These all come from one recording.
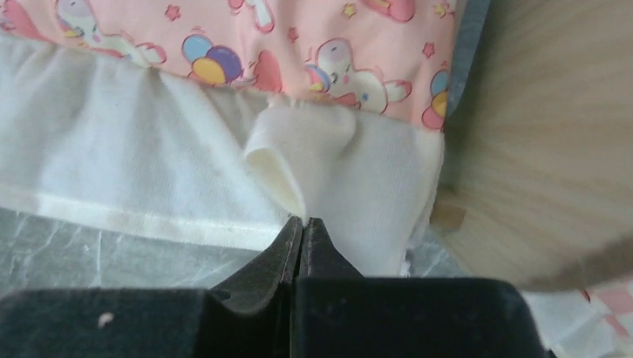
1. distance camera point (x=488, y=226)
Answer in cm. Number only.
15.6
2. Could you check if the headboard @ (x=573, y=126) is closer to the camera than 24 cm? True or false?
True
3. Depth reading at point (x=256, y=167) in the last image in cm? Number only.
15.6
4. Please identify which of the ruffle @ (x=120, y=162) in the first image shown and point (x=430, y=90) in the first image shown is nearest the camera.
point (x=430, y=90) in the first image shown
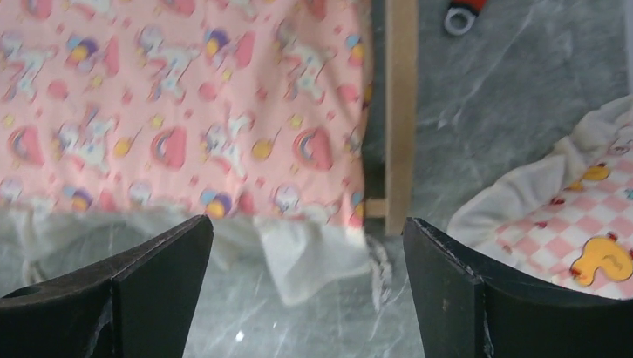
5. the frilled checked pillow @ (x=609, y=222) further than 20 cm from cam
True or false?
True
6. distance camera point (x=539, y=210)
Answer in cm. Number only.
34.5
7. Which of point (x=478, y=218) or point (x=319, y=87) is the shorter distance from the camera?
point (x=319, y=87)
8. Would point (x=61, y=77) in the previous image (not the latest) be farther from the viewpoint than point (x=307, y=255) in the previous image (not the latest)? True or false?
True
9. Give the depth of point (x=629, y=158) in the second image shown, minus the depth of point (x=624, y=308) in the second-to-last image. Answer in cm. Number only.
11.6
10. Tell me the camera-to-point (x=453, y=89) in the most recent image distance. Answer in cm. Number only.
42.2
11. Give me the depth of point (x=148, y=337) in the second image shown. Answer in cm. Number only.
9.7
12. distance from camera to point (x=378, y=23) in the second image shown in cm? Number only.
43.3
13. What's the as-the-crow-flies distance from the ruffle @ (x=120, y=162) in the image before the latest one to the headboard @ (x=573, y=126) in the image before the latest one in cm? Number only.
18.6
